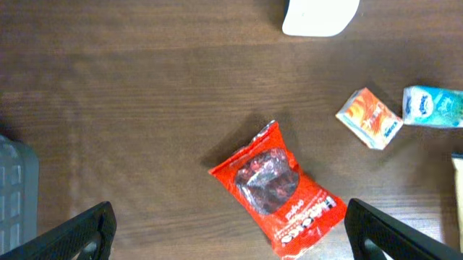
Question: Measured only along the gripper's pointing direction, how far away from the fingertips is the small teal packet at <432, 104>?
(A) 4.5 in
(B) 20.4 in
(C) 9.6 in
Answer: C

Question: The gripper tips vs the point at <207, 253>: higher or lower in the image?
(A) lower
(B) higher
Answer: B

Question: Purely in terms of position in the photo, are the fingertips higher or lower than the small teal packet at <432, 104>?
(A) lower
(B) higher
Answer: A

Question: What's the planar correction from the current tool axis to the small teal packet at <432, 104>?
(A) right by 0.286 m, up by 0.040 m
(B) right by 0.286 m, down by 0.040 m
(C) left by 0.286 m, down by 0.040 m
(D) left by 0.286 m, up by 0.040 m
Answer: B

